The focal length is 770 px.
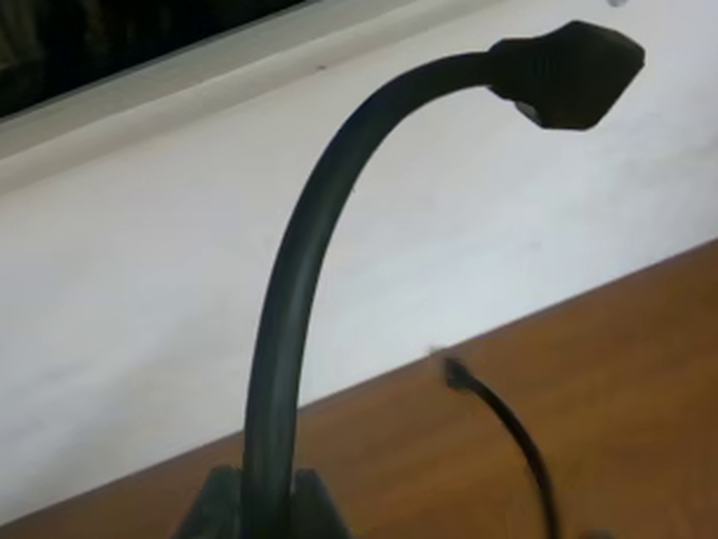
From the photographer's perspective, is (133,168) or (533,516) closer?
(133,168)

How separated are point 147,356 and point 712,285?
0.564m

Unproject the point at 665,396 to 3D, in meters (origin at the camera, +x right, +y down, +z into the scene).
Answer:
(0.277, 0.115, 0.734)

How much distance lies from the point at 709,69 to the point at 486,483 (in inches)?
16.12

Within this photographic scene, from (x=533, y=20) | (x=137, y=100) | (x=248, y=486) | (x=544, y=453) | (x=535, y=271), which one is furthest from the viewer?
(x=535, y=271)

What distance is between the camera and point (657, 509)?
0.664m

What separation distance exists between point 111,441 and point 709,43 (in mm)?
640

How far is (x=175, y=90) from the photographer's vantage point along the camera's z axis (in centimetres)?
52.3

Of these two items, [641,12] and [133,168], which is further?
[641,12]

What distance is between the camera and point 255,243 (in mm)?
625

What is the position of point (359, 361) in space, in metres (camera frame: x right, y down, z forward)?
(-0.002, 0.091, 0.774)

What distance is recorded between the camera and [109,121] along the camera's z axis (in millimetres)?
516

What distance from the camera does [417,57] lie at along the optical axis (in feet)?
1.857

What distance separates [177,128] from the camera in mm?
532

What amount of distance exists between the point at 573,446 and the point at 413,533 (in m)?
0.164

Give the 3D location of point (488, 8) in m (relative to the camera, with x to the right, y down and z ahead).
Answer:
(0.093, -0.191, 0.564)

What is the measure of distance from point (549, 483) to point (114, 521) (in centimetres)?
40.8

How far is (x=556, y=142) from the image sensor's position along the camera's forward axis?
67.3cm

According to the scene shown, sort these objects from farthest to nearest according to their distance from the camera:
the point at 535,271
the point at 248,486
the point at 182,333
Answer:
the point at 535,271, the point at 182,333, the point at 248,486

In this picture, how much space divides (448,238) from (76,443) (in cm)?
39.6

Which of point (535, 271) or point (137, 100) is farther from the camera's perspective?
point (535, 271)

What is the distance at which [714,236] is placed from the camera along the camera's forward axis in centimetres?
84.5

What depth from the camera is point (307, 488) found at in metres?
0.086
